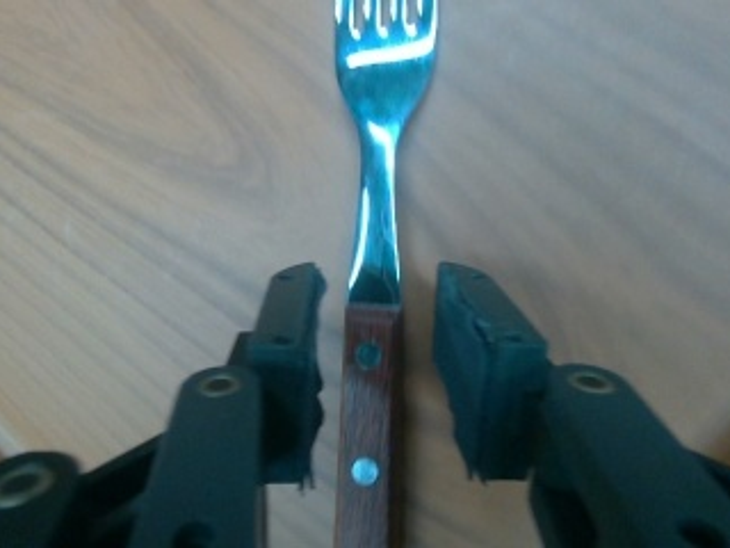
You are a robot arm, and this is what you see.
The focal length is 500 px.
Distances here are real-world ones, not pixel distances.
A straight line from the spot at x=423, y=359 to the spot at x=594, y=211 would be 5.1 centimetres long.
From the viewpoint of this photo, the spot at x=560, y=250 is 11.4 centimetres away.
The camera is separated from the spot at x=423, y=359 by 12.1 centimetres.
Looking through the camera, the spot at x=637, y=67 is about 11.0 centimetres away.
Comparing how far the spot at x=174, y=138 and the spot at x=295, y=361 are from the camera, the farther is the spot at x=174, y=138.
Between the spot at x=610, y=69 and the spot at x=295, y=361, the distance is 9.4 centimetres.
